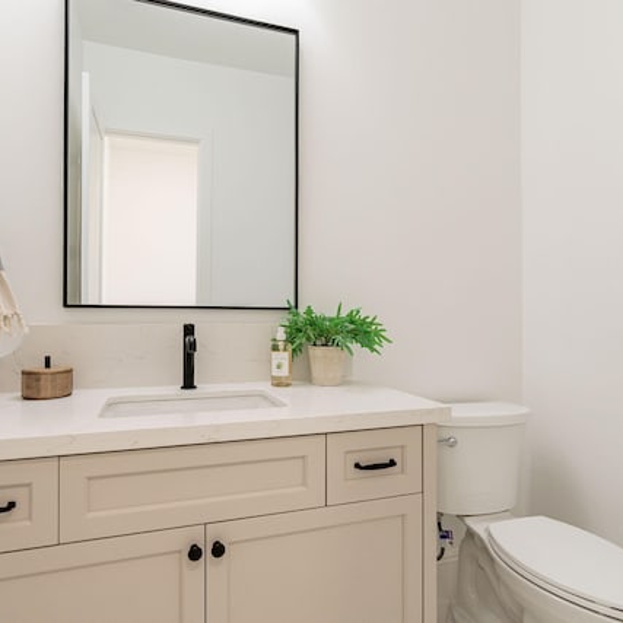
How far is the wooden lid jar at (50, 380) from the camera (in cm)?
124.2
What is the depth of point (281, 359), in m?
1.50
